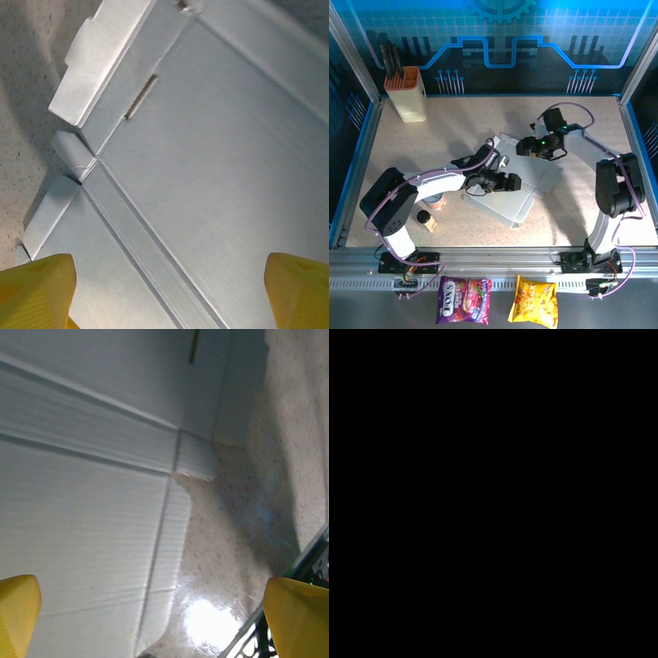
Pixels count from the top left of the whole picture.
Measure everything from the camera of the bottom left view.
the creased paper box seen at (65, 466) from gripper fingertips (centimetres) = 7.6
